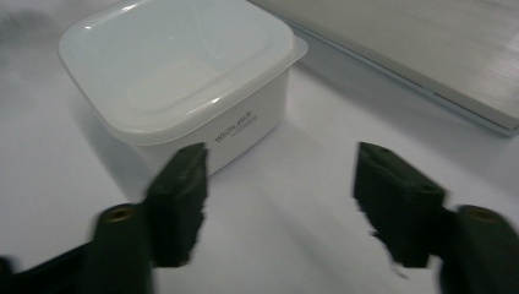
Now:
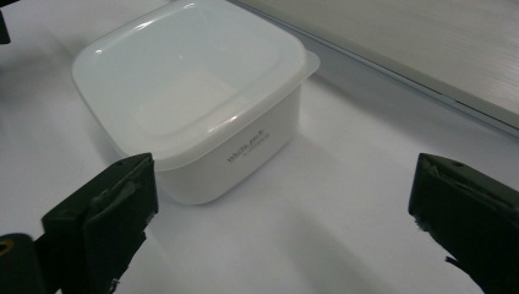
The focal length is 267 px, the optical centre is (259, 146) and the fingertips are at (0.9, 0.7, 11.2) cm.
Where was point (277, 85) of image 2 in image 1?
[265, 66]
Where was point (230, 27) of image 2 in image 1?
[220, 11]
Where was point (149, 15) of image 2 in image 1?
out of view
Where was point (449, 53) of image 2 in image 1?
[431, 48]
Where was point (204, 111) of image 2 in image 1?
[192, 91]
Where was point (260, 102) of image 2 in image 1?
[248, 82]
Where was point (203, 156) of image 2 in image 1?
[192, 133]
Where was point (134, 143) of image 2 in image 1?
[122, 118]
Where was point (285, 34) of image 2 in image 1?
[274, 19]
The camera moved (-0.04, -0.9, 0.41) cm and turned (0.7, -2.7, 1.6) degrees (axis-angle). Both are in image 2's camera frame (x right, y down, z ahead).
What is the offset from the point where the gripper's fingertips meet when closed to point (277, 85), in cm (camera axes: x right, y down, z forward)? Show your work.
Match in image 1: (265, 66)
Lens distortion: small
With the camera's turn undone = (265, 66) rotated by (-0.7, 2.7, -1.6) degrees = (275, 69)
Disparity in y = 69 - 85 = -16 px
Pixels from centre = 69 - 146 = -77 px
Depth = (focal length * move down - pixels from centre * move ahead) / disparity = (267 * (-0.9) - (-77) * 0.41) / (-16) = (-240.3 - (-31.57)) / (-16) = -208.73 / (-16) = 13.0 cm
Right of the camera = (x - centre x) * depth / focal length = (277 - 259) * 13.0 / 267 = 0.9 cm
Down from the camera = (y - centre y) * depth / focal length = (85 - 146) * 13.0 / 267 = -3.0 cm
Offset = (right, down, depth) - fingertips = (0.9, -3.0, 13.0) - (0.9, 0.7, 11.2) = (0.0, -3.7, 1.8) cm
Between the fingers? no
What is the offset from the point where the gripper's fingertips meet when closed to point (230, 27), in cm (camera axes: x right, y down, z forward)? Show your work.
Match in image 1: (220, 11)
Lens distortion: small, but the point shifts too little to triangulate reliably
Depth by eye: about 17.0 cm
Right of the camera = (x - centre x) * depth / focal length = (230 - 259) * 17.0 / 267 = -1.8 cm
Down from the camera = (y - centre y) * depth / focal length = (27 - 146) * 17.0 / 267 = -7.6 cm
Offset = (right, down, depth) - fingertips = (-1.8, -7.6, 17.0) - (0.9, 0.7, 11.2) = (-2.7, -8.3, 5.8) cm
Between the fingers? no
